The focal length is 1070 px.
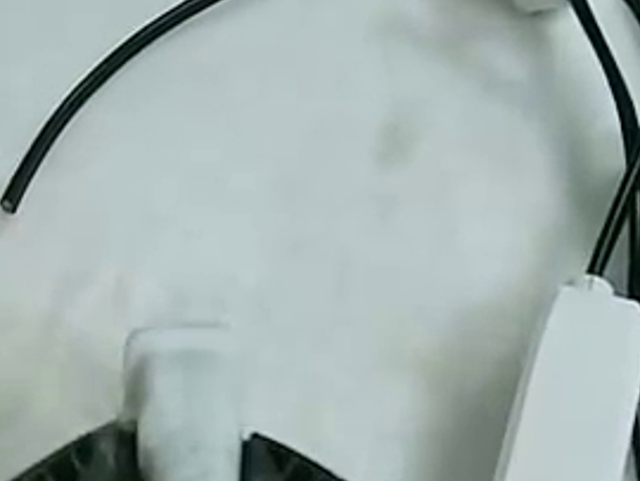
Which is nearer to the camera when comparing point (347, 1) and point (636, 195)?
point (636, 195)

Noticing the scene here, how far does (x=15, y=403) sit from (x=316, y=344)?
0.234 ft

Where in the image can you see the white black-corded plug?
(174, 394)

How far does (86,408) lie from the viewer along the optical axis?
240mm

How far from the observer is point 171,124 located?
28.3 centimetres

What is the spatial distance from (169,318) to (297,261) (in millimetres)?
33

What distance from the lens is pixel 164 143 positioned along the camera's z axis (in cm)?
27.9

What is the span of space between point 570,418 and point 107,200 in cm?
12.8

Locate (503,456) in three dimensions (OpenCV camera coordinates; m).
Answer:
(0.035, 0.041, 0.207)

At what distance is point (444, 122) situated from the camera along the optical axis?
27.6cm

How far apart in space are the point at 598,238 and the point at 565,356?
1.70 inches

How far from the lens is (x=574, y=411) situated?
0.676ft

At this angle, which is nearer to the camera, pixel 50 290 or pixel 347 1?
pixel 50 290

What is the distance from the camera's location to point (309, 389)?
240mm

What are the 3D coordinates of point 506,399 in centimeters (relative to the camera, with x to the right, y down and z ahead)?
(3.9, 3.4, 23.5)

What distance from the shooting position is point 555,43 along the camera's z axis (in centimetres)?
28.6

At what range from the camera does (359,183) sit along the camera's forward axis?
0.880ft
